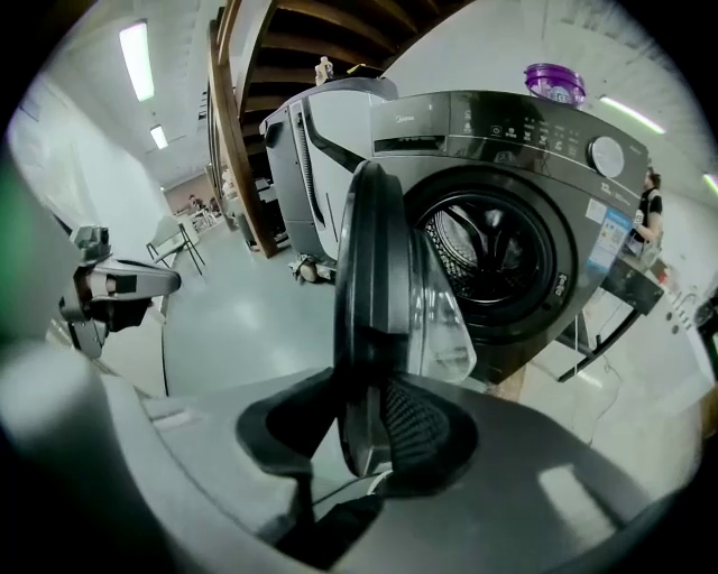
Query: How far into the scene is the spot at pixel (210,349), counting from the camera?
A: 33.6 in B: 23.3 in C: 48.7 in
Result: A
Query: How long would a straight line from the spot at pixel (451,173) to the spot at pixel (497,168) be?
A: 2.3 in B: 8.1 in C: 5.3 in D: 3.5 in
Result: D
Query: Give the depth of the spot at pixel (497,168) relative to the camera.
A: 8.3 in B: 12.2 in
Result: A
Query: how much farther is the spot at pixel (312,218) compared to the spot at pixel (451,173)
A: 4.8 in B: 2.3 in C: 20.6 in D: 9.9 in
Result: C
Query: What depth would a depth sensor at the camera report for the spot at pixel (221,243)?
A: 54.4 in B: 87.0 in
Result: B
